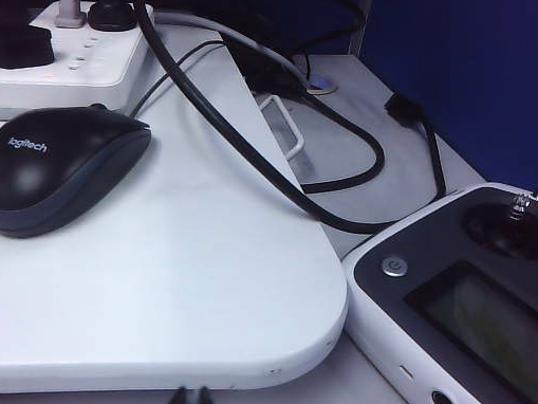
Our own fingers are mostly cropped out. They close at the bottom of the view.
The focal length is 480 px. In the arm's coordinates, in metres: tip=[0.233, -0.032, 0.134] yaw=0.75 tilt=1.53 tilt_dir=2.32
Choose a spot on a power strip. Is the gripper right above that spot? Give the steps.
Power strip: pixel (62, 66)
Spot straight below the gripper: below the image
Gap right in the image ~ -0.106 m
Gap up in the image ~ 0.247 m
Image right, in the arm's axes = (cos(yaw), sin(yaw)) = (cos(0.75), sin(0.75)) = (0.732, 0.682)
Image up, in the arm's axes = (-sin(yaw), cos(yaw)) = (-0.682, 0.732)
Move = gap right * image right + gap up * image up = -0.106 * (0.732, 0.682) + 0.247 * (-0.682, 0.732) = (-0.246, 0.109) m
Goal = tip + move = (0.233, -0.032) + (-0.246, 0.109) = (-0.013, 0.077) m
Distance to move = sqrt((-0.246)**2 + 0.109**2) = 0.269 m
Lined up (within 0.02 m)? 0.269 >= 0.02, so no
